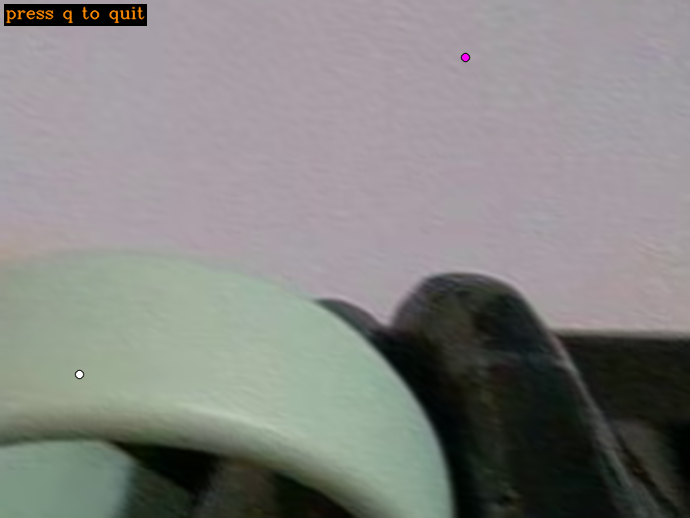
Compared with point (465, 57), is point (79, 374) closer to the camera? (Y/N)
Y
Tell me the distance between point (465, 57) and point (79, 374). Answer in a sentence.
They're about 0.100 meters apart.
